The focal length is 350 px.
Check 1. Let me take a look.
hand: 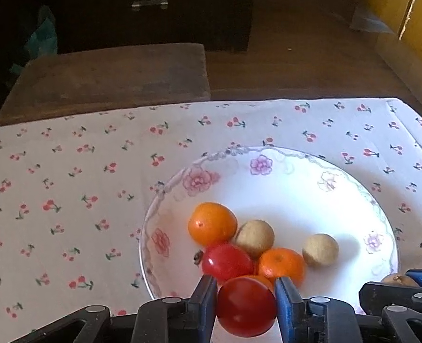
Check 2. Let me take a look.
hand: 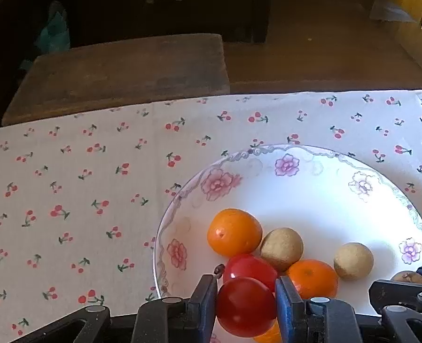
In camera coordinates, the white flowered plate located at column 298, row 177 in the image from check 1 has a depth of 30.1 cm.
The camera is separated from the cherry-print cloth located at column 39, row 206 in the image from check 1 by 30.0 cm.
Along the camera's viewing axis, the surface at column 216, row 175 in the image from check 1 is 29.9 cm out.
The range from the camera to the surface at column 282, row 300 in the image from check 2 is 11.8 cm.
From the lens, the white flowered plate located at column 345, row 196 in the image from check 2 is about 26.2 cm away.
